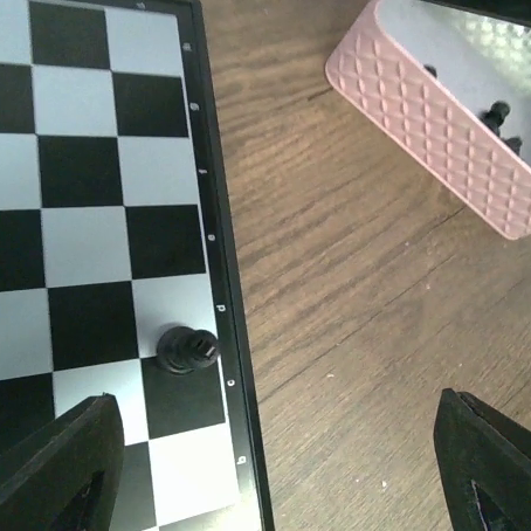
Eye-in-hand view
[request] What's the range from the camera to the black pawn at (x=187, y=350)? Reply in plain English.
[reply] Close to 16 cm.
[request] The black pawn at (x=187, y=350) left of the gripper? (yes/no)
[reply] Yes
